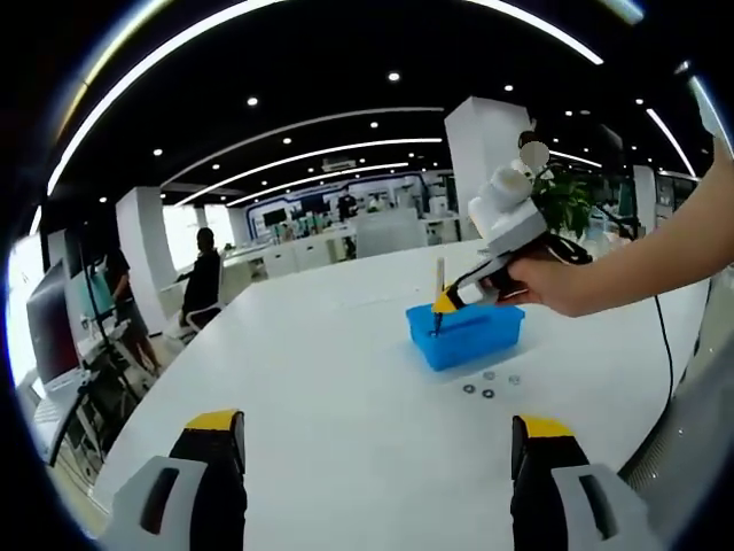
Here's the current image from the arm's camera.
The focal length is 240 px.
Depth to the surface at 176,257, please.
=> Around 3.42 m.
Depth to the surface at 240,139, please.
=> Around 2.84 m.
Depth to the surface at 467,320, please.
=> Around 0.44 m.
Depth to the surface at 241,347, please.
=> Around 0.49 m.
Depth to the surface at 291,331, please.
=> Around 0.53 m.
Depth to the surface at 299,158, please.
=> Around 4.23 m.
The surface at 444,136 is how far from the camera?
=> Around 4.16 m.
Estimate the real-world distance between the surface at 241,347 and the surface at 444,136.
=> Around 5.36 m.
